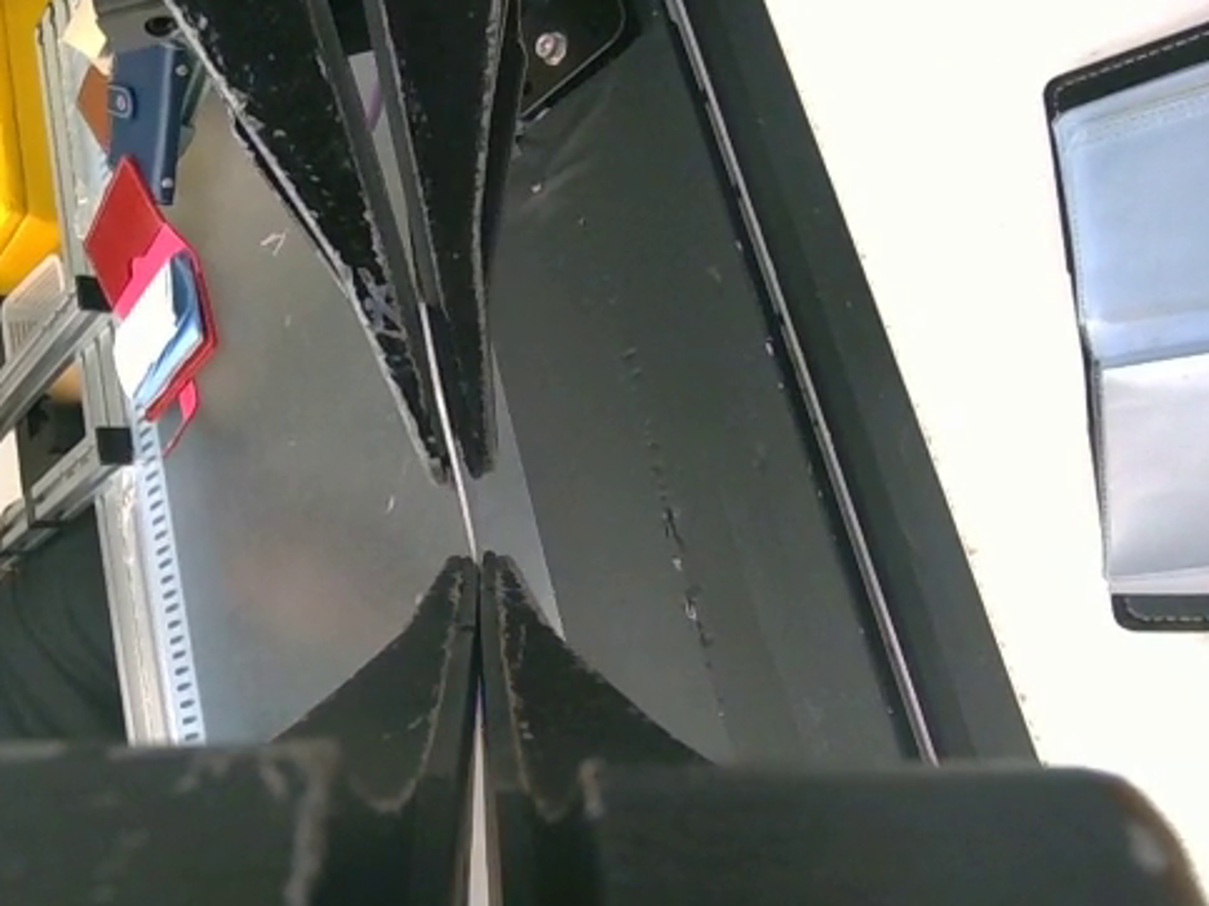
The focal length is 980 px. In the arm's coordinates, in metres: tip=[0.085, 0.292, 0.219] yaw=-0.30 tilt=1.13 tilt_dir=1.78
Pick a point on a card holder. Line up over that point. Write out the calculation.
Card holder: at (1167, 128)
Where the gripper would land: (981, 529)
Gap right in the picture ≈ 0.053 m
Gap up in the picture ≈ 0.106 m
Picture right, in the arm's axes = (cos(yaw), sin(yaw)) = (cos(-0.30), sin(-0.30)) = (0.955, -0.296)
Picture up, in the arm's axes = (-sin(yaw), cos(yaw)) = (0.296, 0.955)
Move = gap right × picture right + gap up × picture up = 0.053 × (0.955, -0.296) + 0.106 × (0.296, 0.955) = (0.082, 0.086) m
Target = tip + move = (0.085, 0.292) + (0.082, 0.086) = (0.167, 0.378) m
Length of the move = √(0.082² + 0.086²) = 0.119 m
Lined up to begin with (within 0.02 m)? 0.119 ≥ 0.02, so no
